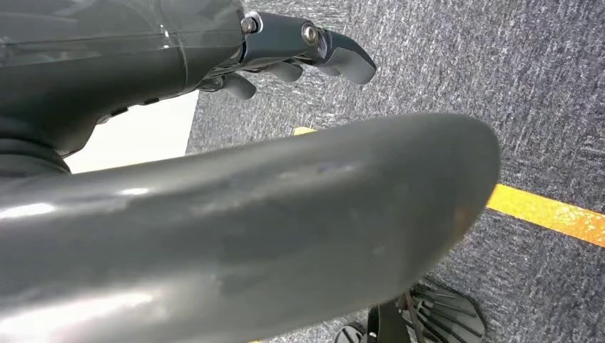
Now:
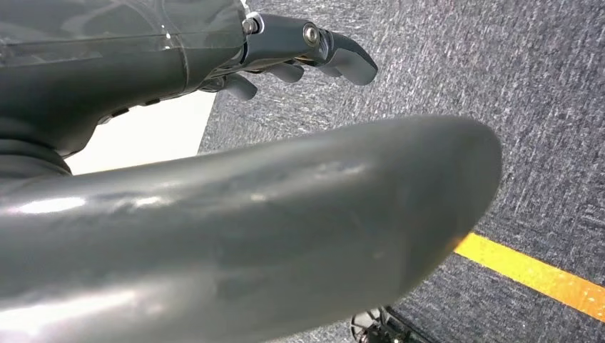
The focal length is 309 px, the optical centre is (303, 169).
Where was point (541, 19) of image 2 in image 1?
out of view
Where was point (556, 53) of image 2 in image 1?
out of view
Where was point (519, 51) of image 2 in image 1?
out of view
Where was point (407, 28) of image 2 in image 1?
out of view
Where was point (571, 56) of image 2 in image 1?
out of view
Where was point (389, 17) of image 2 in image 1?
out of view
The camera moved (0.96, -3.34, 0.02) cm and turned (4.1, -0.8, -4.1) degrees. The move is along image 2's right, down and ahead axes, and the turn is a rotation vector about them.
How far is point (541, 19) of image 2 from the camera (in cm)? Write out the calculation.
Match in image 1: out of view, so can't triangulate
Depth: about 43.8 cm
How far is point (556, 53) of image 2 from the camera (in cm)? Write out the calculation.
Match in image 1: out of view, so can't triangulate
Depth: about 42.3 cm
